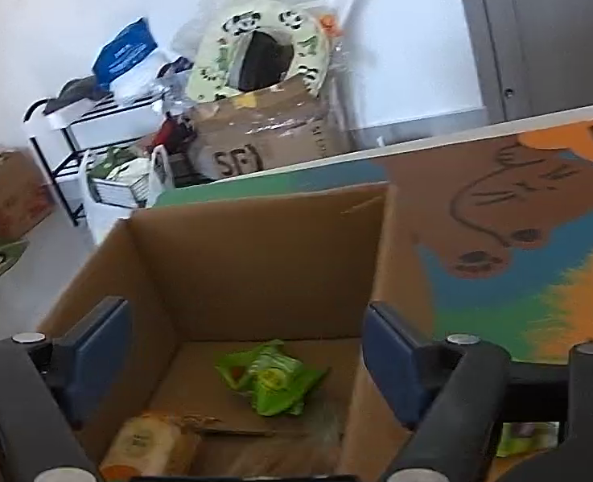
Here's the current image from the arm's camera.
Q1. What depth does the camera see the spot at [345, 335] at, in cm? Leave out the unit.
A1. 33.8

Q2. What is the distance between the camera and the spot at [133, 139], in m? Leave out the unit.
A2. 2.046

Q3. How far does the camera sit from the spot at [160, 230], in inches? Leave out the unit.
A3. 12.9

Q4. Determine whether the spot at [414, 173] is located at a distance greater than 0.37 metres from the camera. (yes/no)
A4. yes

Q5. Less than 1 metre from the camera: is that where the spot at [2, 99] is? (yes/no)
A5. no

